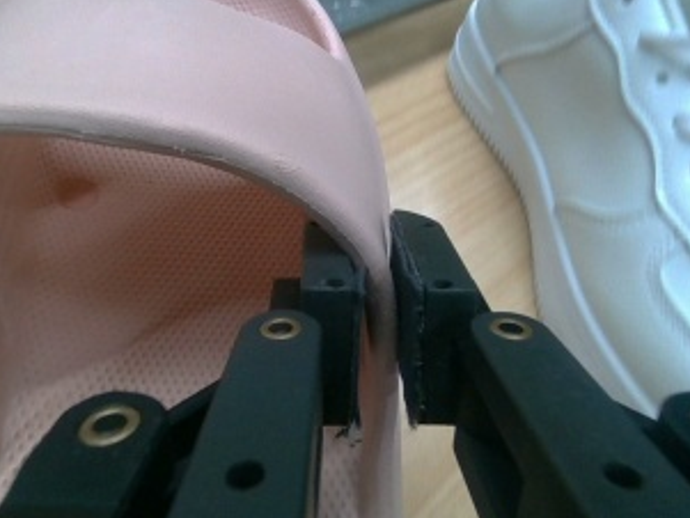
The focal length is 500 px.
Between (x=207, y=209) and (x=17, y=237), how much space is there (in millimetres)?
51

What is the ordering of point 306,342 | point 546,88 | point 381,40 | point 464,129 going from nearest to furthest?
1. point 306,342
2. point 546,88
3. point 464,129
4. point 381,40

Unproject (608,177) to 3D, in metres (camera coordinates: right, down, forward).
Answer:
(0.093, -0.029, 0.177)

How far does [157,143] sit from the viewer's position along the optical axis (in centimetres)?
7.9

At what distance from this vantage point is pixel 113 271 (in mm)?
144

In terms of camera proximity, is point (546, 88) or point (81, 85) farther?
point (546, 88)

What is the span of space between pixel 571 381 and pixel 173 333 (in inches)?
4.40

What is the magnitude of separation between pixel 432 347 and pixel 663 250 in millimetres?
117

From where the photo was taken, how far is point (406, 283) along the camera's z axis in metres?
0.090

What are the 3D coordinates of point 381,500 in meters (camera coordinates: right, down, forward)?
(0.008, 0.055, 0.112)

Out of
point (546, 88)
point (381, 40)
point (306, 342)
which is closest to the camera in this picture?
point (306, 342)

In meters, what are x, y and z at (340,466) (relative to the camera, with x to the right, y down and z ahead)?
(-0.001, 0.045, 0.107)

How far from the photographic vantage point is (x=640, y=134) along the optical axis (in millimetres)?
166

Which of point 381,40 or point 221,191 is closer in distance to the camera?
point 221,191

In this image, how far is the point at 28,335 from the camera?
126 millimetres

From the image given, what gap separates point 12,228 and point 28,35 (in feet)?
0.190

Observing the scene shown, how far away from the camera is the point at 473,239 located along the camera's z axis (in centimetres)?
23.0

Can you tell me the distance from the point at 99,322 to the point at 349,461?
8.0 cm

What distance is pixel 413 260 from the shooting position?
9.1cm

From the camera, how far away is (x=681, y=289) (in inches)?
6.09

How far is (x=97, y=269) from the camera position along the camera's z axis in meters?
0.142

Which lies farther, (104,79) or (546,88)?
(546,88)
